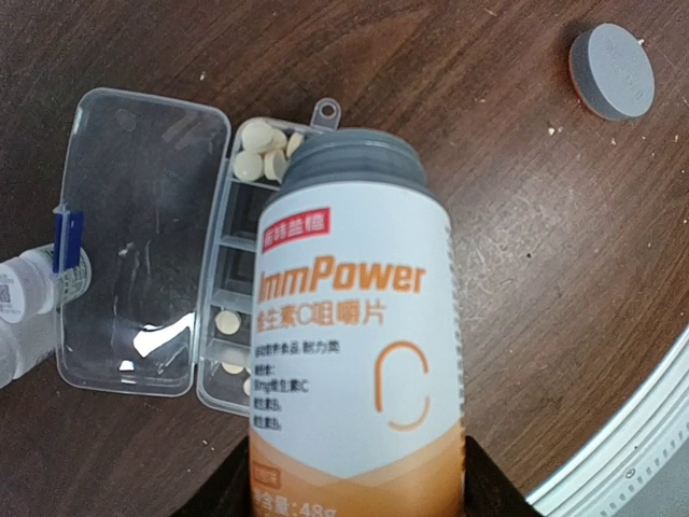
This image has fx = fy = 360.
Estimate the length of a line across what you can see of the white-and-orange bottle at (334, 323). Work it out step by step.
Actual size ≈ 4.4 cm
Edge pixels: (253, 323), (458, 323)
Apparent size = 458 - 253 = 205 px
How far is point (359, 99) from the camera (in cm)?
14.5
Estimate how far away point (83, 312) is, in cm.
15.4
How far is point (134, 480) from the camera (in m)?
0.178
